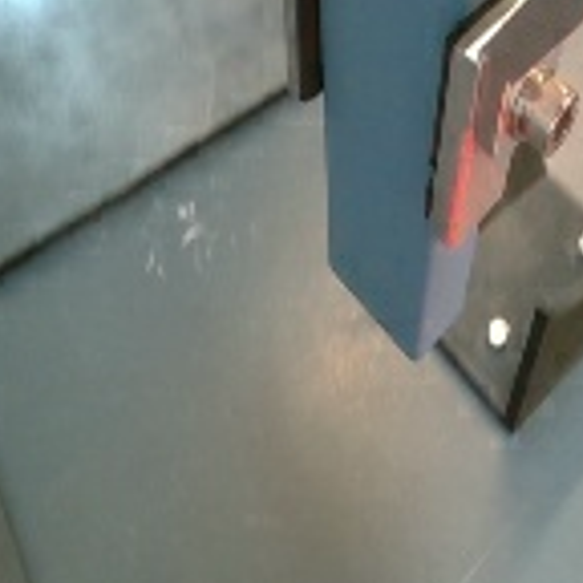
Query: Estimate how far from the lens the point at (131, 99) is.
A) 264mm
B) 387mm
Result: B)
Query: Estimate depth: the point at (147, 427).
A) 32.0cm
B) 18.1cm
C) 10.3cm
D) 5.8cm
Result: A)
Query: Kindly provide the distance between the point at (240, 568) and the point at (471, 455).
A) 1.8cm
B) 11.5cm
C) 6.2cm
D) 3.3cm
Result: B)
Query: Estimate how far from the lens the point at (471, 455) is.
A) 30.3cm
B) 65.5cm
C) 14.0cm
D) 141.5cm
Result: A)
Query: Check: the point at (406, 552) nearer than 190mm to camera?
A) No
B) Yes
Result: A)
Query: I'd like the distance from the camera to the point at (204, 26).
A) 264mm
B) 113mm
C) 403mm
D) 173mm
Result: C)
